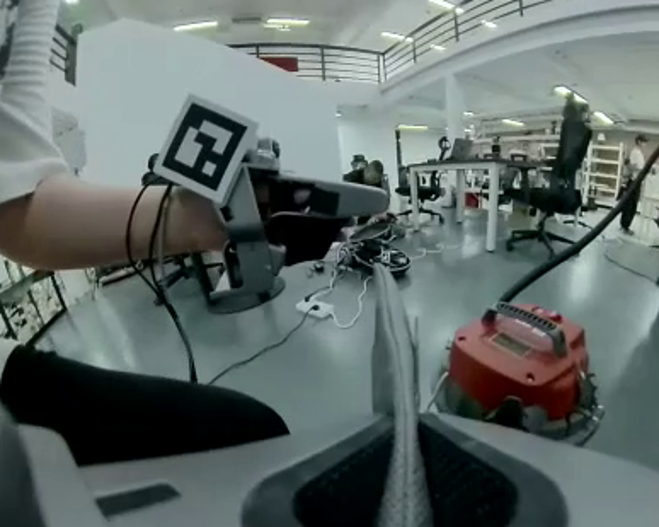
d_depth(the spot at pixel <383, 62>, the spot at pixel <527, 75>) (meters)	2.55
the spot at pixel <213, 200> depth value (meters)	0.19
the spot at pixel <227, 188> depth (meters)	0.19
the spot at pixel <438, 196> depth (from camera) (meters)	3.17
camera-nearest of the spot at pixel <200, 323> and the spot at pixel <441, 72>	spot at pixel <200, 323>
